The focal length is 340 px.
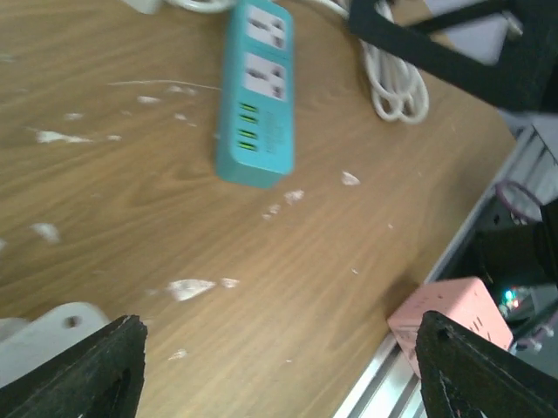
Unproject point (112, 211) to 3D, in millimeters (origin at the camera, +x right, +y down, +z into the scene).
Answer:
(-102, -1, 210)

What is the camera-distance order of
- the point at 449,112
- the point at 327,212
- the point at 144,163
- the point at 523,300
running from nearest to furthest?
the point at 144,163 < the point at 327,212 < the point at 523,300 < the point at 449,112

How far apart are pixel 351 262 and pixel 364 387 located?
0.315 feet

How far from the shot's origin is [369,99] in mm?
362

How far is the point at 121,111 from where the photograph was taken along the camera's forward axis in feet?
0.754

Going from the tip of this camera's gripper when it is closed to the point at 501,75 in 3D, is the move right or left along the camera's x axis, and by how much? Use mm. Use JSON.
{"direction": "right", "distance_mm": 76}

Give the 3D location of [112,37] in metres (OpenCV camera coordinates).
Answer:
(-0.118, -0.126, 0.242)

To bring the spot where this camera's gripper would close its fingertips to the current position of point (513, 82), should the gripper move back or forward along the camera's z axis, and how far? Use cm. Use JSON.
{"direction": "forward", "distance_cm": 1.9}

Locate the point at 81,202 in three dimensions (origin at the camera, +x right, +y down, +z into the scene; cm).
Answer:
(-11.7, -0.6, 20.3)

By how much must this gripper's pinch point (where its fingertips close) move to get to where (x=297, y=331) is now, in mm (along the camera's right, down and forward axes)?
(14, 52, 151)

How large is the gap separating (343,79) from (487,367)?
1.094ft

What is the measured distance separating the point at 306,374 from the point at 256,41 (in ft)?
0.829

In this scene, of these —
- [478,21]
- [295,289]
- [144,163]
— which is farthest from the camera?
[295,289]

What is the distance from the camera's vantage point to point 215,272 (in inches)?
9.05

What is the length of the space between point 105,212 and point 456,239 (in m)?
0.338

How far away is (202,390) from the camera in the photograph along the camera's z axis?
0.205 meters

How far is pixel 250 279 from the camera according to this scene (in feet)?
0.790

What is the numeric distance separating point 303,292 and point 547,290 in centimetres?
35.6

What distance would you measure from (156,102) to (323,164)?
0.146m

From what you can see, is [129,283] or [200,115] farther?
[200,115]

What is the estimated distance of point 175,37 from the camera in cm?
26.8

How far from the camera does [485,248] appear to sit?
0.357 meters

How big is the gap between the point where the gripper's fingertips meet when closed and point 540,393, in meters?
0.058

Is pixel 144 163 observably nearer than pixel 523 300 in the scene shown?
Yes

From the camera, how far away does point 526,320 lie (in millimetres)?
380

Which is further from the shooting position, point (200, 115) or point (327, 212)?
point (327, 212)

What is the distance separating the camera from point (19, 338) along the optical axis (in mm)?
160
